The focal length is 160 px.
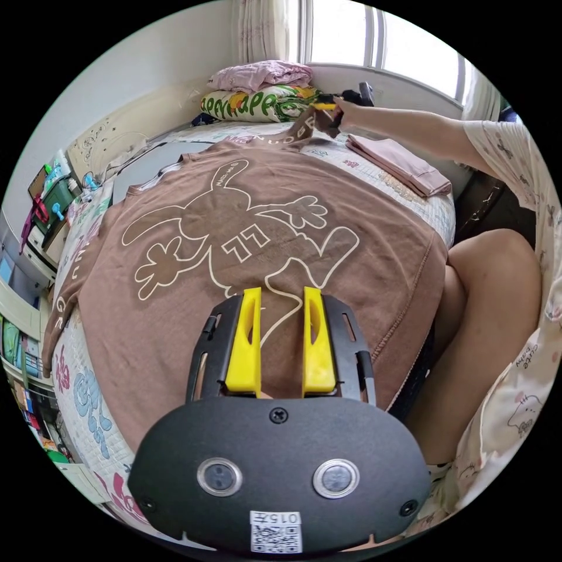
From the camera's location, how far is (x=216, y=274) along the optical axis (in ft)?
0.81

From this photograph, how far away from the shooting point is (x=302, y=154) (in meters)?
0.44

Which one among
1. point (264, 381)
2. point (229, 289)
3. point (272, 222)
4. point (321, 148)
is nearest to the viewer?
point (264, 381)

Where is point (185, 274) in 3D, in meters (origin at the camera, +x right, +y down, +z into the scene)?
(-0.163, -0.021, 0.246)

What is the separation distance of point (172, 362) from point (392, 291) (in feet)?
1.14

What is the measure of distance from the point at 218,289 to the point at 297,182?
31.7cm

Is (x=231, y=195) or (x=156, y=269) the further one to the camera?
(x=231, y=195)

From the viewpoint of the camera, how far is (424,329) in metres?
0.21

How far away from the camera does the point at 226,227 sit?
0.29 metres

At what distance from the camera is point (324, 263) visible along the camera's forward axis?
25.4cm

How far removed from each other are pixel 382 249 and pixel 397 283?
70 mm

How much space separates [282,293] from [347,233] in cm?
17.1

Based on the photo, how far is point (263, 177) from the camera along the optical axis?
36.7 centimetres

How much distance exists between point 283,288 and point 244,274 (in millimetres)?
64

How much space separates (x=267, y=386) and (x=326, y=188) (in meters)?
0.42

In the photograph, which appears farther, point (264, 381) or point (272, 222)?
point (272, 222)

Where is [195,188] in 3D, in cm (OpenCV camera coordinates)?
(-23.9, -26.6, 35.9)

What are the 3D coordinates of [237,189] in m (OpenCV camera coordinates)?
(-0.108, -0.230, 0.342)

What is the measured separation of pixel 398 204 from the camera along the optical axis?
35.3 centimetres

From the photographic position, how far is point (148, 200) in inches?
14.39

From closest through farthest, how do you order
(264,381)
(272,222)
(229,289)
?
(264,381)
(229,289)
(272,222)

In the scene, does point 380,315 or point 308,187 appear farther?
point 308,187

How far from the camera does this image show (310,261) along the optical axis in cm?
25.6
